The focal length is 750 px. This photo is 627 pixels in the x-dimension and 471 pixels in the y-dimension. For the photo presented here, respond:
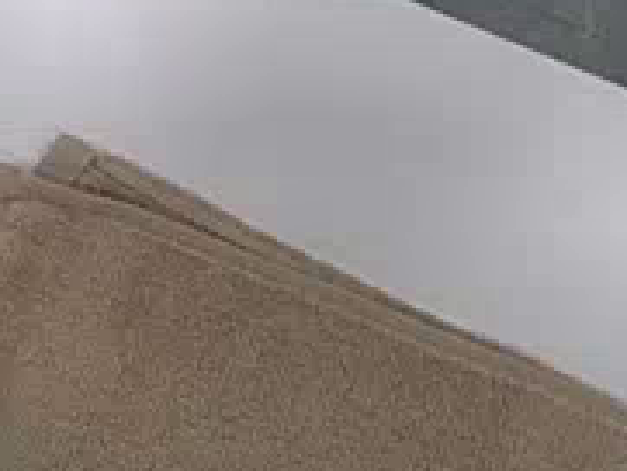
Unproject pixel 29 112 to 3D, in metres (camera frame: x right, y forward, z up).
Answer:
(-0.111, 0.282, 0.048)

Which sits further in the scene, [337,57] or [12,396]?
[337,57]

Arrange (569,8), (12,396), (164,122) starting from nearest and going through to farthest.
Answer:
(12,396) < (164,122) < (569,8)

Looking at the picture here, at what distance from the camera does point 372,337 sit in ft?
0.944

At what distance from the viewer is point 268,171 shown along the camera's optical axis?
301 millimetres

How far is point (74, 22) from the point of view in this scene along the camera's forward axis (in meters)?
0.297

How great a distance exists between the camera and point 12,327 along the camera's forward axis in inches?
9.98

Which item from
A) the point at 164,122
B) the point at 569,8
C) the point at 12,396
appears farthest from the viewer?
the point at 569,8

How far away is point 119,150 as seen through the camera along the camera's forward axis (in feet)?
0.943

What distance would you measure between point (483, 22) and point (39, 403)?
131.2 centimetres

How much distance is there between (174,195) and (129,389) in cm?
7.5

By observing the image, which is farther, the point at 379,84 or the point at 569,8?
the point at 569,8

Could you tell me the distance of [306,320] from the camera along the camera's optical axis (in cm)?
28.3

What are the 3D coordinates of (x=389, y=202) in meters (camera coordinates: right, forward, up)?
(0.030, 0.310, 0.014)

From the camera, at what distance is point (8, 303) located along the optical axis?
255 millimetres

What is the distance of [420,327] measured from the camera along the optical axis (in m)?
0.294

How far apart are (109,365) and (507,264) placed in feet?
0.536

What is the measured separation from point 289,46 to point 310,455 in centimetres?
16.6

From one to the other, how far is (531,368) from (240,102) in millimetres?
155

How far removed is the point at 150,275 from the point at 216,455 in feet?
0.222

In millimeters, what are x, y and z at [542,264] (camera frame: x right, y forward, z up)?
(93, 320, -12)

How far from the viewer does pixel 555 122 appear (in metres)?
0.341

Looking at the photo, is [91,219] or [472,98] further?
[472,98]
